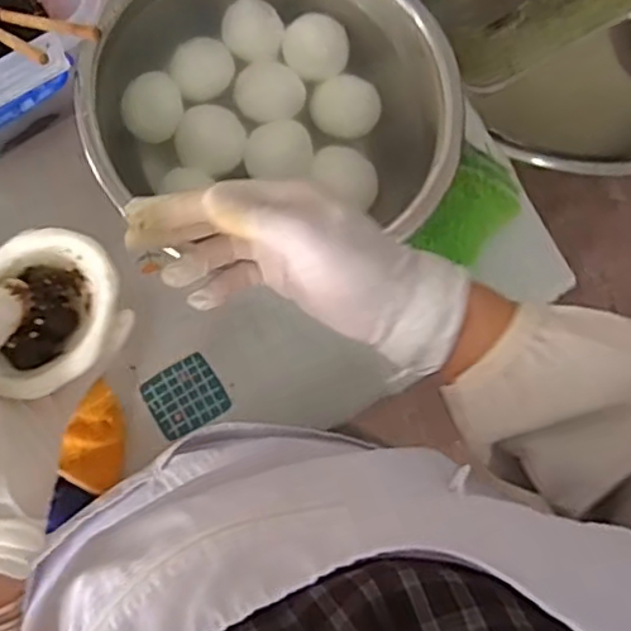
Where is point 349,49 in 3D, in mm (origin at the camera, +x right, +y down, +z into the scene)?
(28, -222, 599)

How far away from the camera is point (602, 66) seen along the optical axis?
1513 mm

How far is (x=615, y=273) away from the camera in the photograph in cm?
150.0

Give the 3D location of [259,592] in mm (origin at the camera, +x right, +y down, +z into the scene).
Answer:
(-19, 78, 233)

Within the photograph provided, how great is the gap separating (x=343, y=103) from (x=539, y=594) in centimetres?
43.6

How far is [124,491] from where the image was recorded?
1.447ft

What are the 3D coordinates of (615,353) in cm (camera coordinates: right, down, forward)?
(12.3, 1.1, 36.1)

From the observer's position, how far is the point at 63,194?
1.830 feet

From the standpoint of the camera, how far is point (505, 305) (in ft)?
1.267

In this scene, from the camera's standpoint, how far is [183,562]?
0.262m

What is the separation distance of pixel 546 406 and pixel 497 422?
2.3cm

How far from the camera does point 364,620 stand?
21.1 centimetres

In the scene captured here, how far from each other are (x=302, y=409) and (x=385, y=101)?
0.251 m

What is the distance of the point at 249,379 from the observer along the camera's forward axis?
0.580 m

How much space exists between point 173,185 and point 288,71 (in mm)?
131

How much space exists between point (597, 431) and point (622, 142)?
136.8 cm

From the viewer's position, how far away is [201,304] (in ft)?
1.270

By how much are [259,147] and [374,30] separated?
13.1cm
